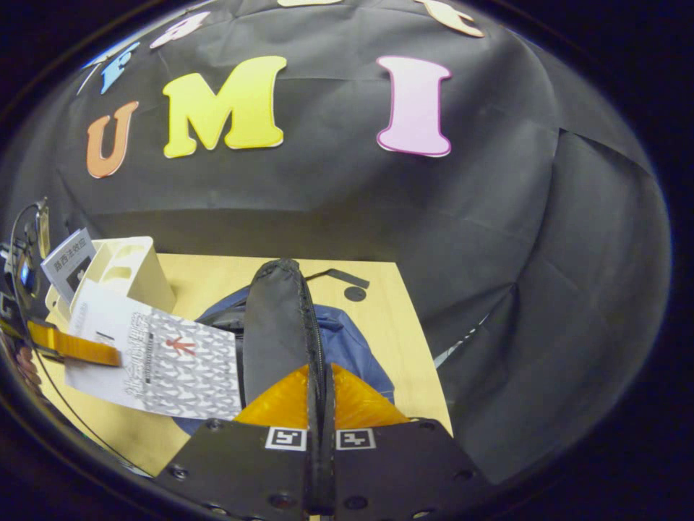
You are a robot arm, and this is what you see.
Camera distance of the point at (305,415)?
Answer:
Approximately 77 millimetres.
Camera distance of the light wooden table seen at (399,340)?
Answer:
Approximately 520 millimetres.
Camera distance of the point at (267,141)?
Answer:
Approximately 500 millimetres.
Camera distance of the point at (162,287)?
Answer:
Approximately 447 millimetres.
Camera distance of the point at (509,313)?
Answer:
Approximately 742 millimetres.
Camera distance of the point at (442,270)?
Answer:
Approximately 749 millimetres.
